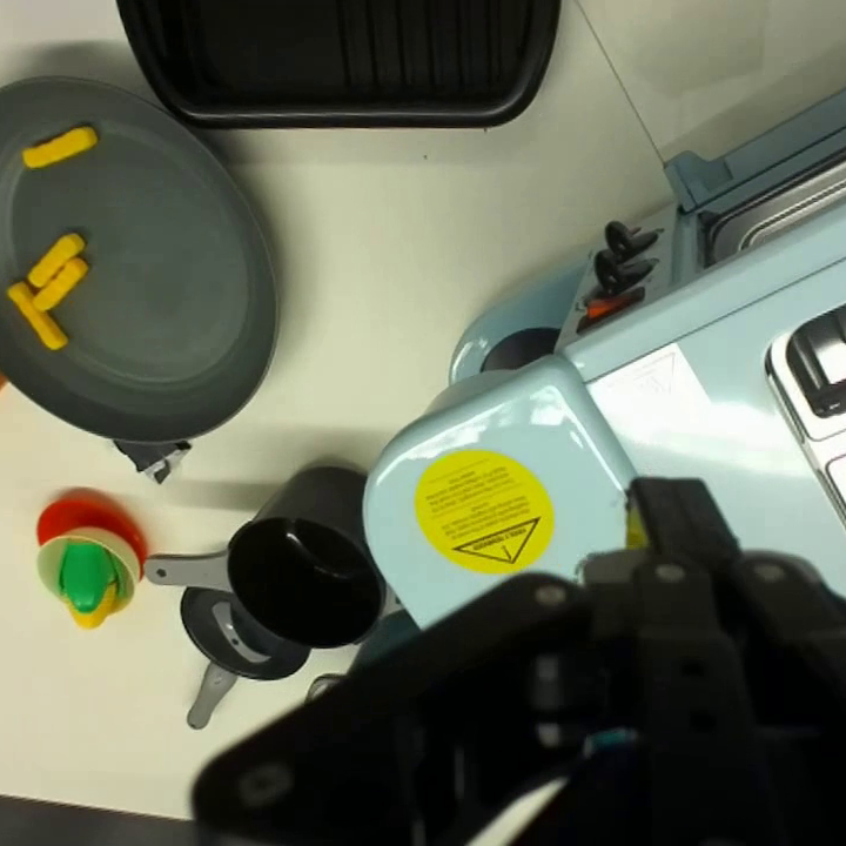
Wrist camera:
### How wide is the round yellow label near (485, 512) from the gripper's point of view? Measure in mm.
63

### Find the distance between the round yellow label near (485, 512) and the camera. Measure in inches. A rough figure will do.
15

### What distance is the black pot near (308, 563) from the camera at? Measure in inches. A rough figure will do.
26

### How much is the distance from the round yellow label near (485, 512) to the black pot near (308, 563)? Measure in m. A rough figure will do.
0.33

